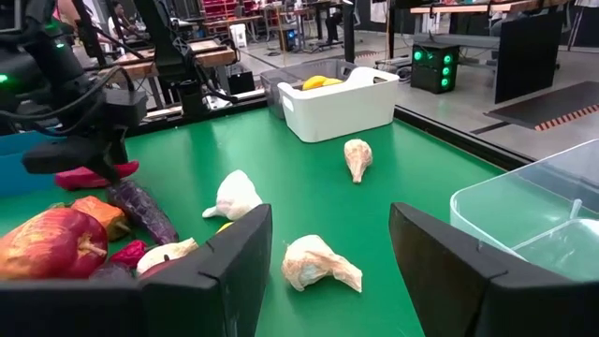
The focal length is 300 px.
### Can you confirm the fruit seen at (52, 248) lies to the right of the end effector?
no

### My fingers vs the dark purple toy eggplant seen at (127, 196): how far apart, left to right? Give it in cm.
Should be 21.3cm left.

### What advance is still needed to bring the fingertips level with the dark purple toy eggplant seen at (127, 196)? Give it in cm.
Still 22.6cm.

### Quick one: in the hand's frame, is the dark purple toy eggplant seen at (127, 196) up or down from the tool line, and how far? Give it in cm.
It's 10.2cm down.

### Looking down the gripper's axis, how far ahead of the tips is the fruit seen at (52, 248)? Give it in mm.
Around 118mm forward.

